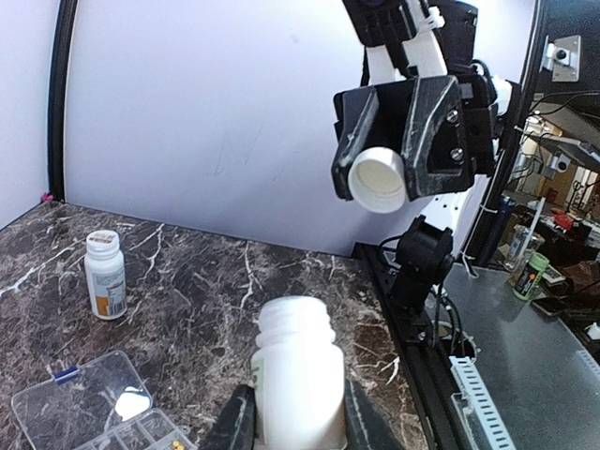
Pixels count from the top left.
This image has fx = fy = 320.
distance from camera to the surface at (438,231)?
A: 44 centimetres
B: 20 centimetres
A
Am I right that the surface at (328,181) is closer to the camera than the surface at (134,304), or not?
A: Yes
B: No
B
What is the direct line distance between the surface at (454,312) and the surface at (112,318)?
A: 116 centimetres
B: 55 centimetres
B
How far is the surface at (328,74) from me, looking through this camera?
A: 96 centimetres
B: 56 centimetres
B
In this image, which is closer: the surface at (483,256) or the surface at (112,318)?
A: the surface at (483,256)
B: the surface at (112,318)
B
Range to the surface at (454,312)?
A: 96 centimetres
B: 52 centimetres
B
How far apart, point to point, are the surface at (438,231) and the surface at (328,181)?
A: 51 centimetres
B: 95 centimetres
C: 27 centimetres
D: 14 centimetres
C
